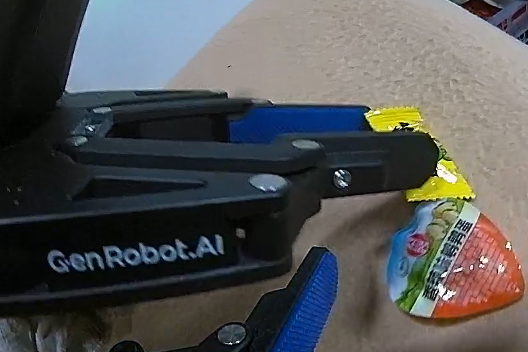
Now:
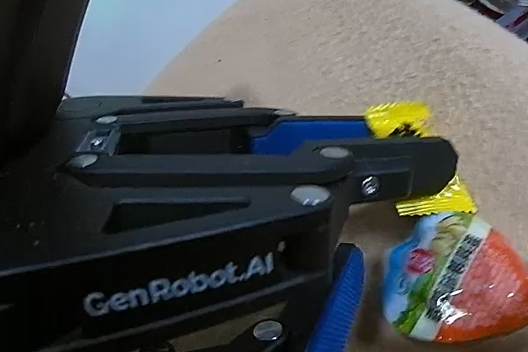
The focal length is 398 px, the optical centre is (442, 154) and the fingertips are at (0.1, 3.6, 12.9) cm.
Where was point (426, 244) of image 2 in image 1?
[422, 229]
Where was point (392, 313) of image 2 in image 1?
[394, 292]
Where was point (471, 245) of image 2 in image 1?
[462, 228]
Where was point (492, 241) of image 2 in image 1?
[482, 224]
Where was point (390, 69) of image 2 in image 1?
[389, 68]
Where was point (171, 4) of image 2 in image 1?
[178, 10]
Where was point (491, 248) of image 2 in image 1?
[480, 231]
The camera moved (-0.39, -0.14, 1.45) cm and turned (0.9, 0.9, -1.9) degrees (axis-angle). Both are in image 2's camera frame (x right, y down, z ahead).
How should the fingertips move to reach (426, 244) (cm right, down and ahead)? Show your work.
Match in image 1: (422, 229)
Lens distortion: too large to triangulate
Depth by eye ≈ 11.6 cm
Right of the camera = (x - centre x) × depth / focal length = (426 - 442) × 11.6 / 398 = -0.5 cm
Down from the camera = (y - centre y) × depth / focal length = (244 - 154) × 11.6 / 398 = 2.6 cm
From the fingertips = (right, down, depth) - fingertips = (-0.5, 2.6, 11.6) - (0.1, 3.6, 12.9) = (-0.6, -1.0, -1.3) cm
If I closed now, would that point be between the fingertips? maybe
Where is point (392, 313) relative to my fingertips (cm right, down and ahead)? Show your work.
Match in image 1: (394, 292)
Lens distortion: too large to triangulate
Depth by eye ≈ 10.9 cm
Right of the camera ≈ -1.5 cm
Down from the camera ≈ 4.6 cm
From the fingertips = (right, down, depth) - fingertips = (-1.5, 4.6, 10.9) - (0.1, 3.6, 12.9) = (-1.6, 1.0, -2.0) cm
If I closed now, would that point be between the fingertips? yes
